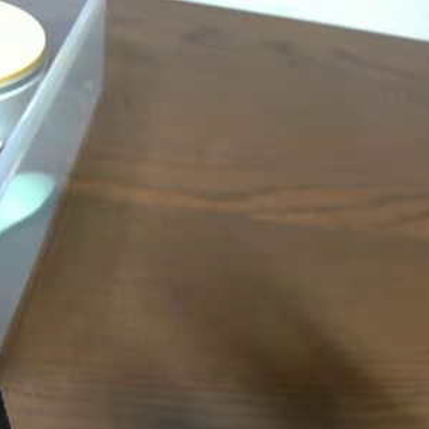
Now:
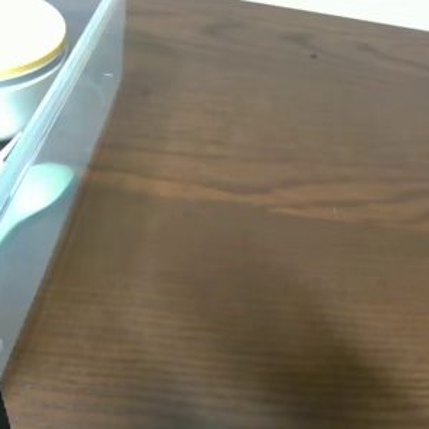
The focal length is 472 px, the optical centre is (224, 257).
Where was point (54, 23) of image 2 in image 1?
[32, 34]
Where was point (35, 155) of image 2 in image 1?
[17, 166]
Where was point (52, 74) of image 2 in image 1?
[33, 85]
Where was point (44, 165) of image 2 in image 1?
[25, 176]
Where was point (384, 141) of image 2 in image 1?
[361, 146]
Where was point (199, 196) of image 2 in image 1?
[179, 203]
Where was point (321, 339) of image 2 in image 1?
[298, 342]
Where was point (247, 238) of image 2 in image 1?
[226, 244]
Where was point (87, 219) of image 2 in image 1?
[69, 228]
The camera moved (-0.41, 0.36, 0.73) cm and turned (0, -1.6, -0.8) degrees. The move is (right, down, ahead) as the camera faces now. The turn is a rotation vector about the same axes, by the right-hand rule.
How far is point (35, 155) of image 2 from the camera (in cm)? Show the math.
Same point in image 1: (17, 166)
Lens distortion: small
Without the rotation = (17, 166) rotated by (0, 1.6, 0.8) degrees = (34, 164)
Disparity in y = 164 − 155 = 9 px, too small to triangulate
Estimated depth ≈ 20.3 cm
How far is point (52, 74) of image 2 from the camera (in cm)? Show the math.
Same point in image 1: (33, 85)
Lens distortion: small
Without the rotation = (33, 85) rotated by (0, 1.6, 0.8) degrees = (51, 84)
Disparity in y = 84 − 74 = 10 px
Pixels from centre = 84 − 257 = -173 px
Depth = (focal length × move down − pixels from centre × move ahead) ÷ disparity = (472 × 0.36 − (-173) × 0.73) ÷ 10 = (169.92 − (-126.29)) ÷ 10 = 296.21 ÷ 10 = 29.6 cm
